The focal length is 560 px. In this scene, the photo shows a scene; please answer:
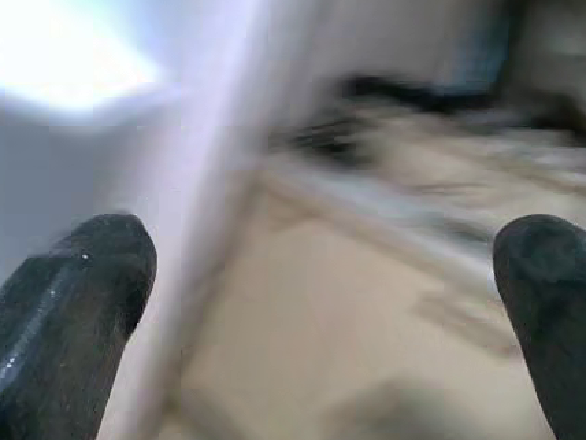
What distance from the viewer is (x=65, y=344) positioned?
0.066 metres

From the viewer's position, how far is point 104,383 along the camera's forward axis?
0.083 m

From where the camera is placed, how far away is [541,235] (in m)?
0.090

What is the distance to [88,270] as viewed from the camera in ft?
0.241

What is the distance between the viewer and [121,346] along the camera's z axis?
9.2 cm

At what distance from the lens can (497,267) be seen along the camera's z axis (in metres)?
0.100

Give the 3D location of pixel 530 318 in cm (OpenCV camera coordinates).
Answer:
(3.6, 1.5, 8.7)

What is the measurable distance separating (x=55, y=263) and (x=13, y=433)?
2.2 centimetres

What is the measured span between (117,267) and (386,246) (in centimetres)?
84.3

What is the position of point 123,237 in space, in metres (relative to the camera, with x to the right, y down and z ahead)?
(-0.027, 0.003, 0.089)

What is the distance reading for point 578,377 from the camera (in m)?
0.076

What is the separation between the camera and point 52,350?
6.4cm

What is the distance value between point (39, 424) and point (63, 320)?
12 millimetres

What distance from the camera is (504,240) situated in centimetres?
9.8

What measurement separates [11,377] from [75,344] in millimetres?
12

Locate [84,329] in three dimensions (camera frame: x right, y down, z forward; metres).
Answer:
(-0.027, 0.014, 0.071)
